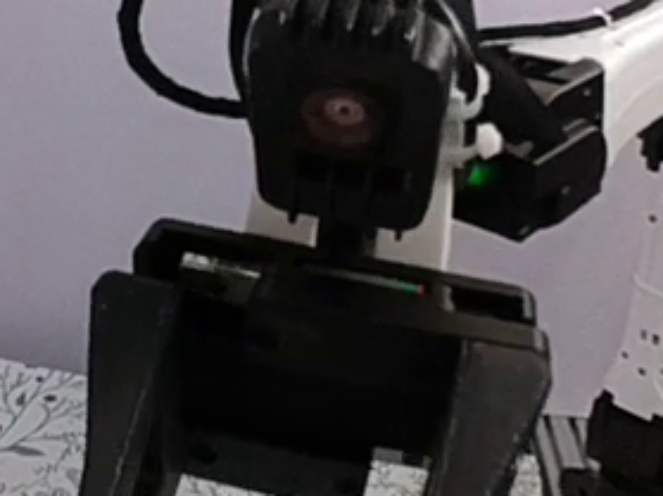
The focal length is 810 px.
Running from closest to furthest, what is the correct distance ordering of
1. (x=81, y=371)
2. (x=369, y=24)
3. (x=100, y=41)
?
(x=369, y=24), (x=100, y=41), (x=81, y=371)

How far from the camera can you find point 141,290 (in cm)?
18.2

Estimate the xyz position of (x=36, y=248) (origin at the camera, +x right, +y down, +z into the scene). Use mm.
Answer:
(-322, 2, 849)

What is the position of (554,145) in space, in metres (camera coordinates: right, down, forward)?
(0.082, -0.037, 0.288)

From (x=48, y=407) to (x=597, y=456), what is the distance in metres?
0.51

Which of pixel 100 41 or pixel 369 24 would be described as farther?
pixel 100 41

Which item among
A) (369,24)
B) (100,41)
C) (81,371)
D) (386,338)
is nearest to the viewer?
(369,24)

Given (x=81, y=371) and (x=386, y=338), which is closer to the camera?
(x=386, y=338)

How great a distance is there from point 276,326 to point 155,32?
0.65m

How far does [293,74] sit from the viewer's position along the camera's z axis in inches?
5.63

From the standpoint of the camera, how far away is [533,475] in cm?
74.3

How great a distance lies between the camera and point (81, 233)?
83.8cm

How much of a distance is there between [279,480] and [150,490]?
41mm

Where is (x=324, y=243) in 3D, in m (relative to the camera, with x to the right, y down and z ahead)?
(-0.002, -0.001, 0.214)

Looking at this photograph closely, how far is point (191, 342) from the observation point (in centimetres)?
20.1

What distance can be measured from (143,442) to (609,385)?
19.42 inches

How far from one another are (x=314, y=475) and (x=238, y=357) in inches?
1.49

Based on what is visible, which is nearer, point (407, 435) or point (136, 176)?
point (407, 435)

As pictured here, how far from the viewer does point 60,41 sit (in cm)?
78.0

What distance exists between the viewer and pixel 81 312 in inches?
34.16

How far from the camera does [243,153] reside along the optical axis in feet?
2.61

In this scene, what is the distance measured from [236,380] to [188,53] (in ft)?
2.03

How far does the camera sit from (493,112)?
0.28m
